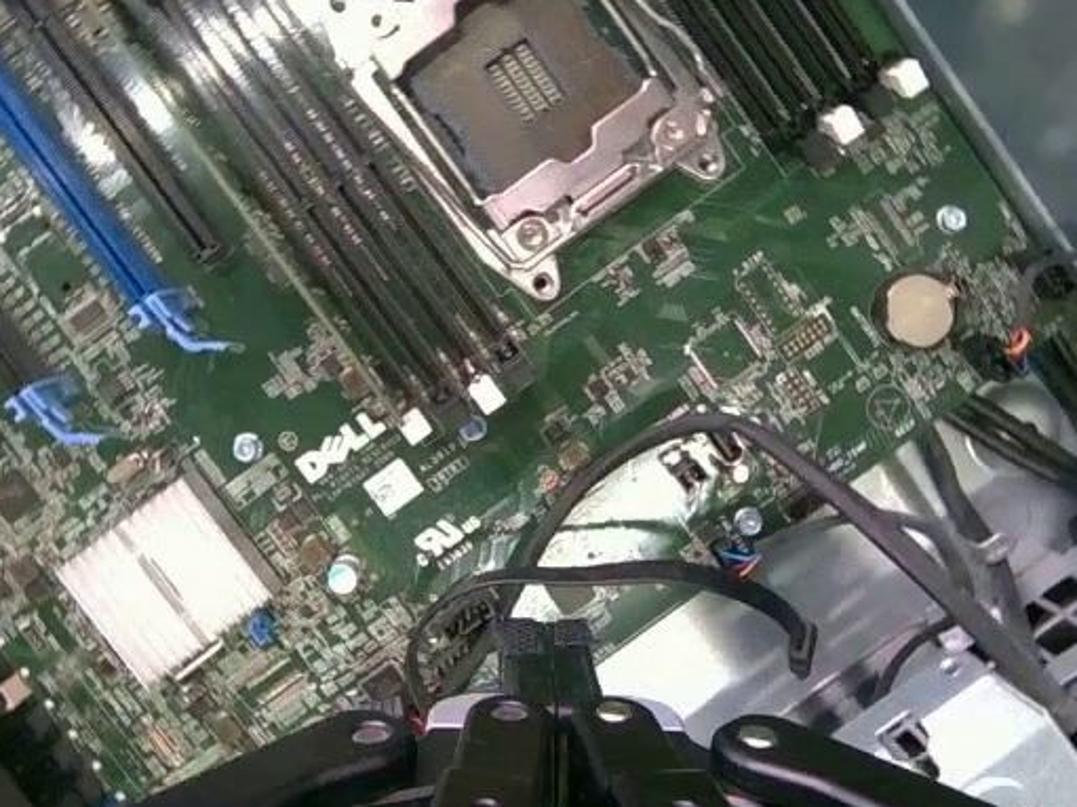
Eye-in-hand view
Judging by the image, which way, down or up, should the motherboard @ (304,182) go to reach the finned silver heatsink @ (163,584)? down
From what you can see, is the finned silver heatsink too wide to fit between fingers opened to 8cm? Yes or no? no
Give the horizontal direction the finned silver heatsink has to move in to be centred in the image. right
